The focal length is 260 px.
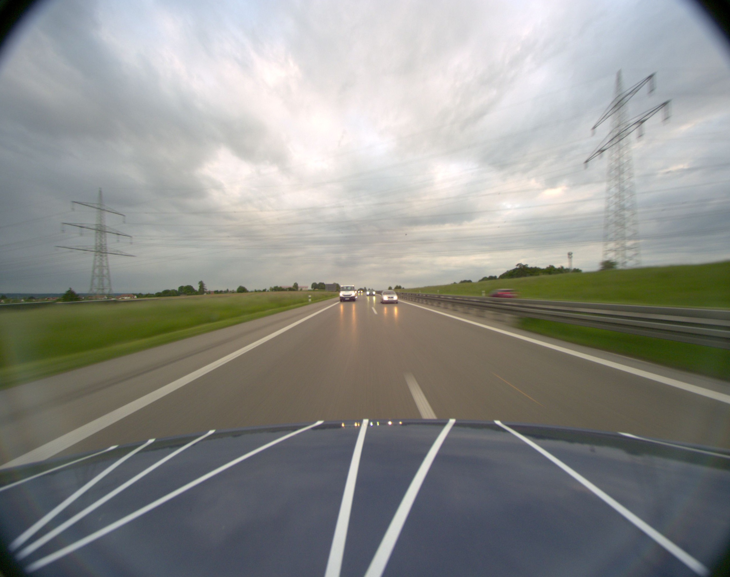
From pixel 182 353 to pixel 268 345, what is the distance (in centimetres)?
230

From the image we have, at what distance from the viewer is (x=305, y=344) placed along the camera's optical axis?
7825mm

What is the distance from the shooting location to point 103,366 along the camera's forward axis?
6123 mm

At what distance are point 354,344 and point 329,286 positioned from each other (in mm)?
68820

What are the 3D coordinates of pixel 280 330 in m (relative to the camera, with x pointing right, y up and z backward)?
(-3.60, -1.65, -10.81)

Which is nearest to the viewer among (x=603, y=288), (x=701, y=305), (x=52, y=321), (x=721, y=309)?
(x=52, y=321)

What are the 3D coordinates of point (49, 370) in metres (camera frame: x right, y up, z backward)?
(-7.05, -1.77, -5.71)

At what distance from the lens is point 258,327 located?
12044mm

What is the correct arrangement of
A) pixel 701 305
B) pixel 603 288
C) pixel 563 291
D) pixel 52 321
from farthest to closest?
pixel 563 291, pixel 603 288, pixel 701 305, pixel 52 321

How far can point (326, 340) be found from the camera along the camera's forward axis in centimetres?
841

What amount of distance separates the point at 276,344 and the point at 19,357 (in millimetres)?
5922

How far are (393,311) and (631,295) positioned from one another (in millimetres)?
24030

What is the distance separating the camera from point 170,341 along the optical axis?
876 cm

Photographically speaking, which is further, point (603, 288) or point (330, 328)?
point (603, 288)

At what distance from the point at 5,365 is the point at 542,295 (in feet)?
137

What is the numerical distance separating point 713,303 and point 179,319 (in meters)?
33.1

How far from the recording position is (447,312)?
16930 mm

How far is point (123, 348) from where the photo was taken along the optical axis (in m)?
8.43

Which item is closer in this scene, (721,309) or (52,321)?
(52,321)

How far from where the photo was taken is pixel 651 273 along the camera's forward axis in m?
28.1

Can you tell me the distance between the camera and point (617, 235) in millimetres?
52595

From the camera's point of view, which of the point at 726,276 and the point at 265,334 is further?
the point at 726,276

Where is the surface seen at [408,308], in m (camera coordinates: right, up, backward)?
(3.21, -1.32, -19.49)
